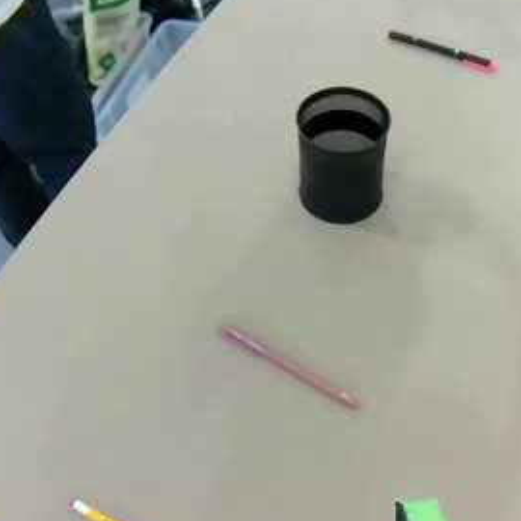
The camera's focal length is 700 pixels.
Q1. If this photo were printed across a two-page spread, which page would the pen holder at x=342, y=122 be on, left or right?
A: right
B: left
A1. A

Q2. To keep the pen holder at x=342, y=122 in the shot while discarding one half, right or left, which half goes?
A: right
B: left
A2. B

